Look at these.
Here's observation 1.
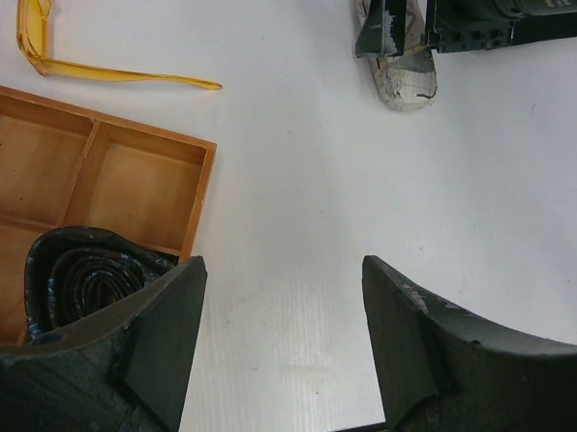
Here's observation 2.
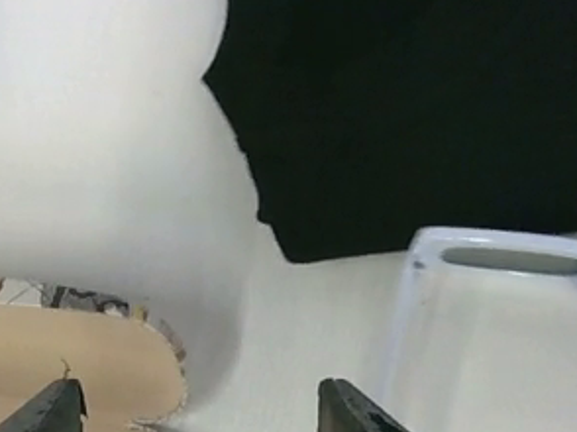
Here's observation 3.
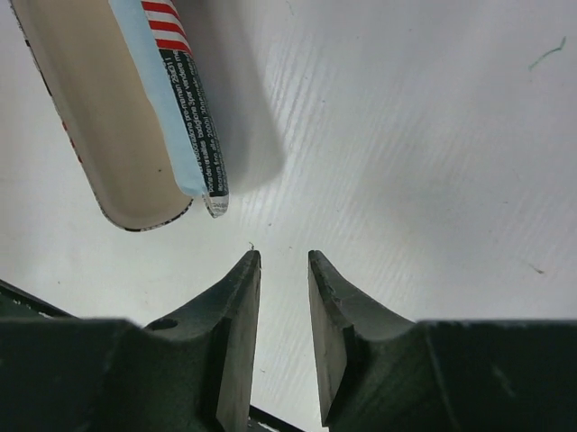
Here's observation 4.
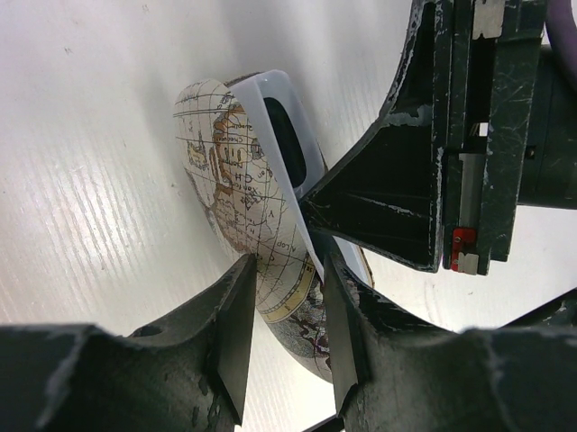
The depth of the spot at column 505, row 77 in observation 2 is 27.5 centimeters.
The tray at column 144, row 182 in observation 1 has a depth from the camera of 31.4 centimeters.
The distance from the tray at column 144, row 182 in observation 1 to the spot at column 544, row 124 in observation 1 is 44.5 centimeters.
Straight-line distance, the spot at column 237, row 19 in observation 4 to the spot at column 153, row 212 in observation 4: 11.5 centimeters.
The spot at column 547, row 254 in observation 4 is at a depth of 30.5 centimeters.
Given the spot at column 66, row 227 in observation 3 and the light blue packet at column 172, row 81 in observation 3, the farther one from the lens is the spot at column 66, row 227 in observation 3.
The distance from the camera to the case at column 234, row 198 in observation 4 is 13.7 centimeters.
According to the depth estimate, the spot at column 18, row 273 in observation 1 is 27.8 centimeters from the camera.
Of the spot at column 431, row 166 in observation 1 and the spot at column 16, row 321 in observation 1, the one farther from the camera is the spot at column 431, row 166 in observation 1.
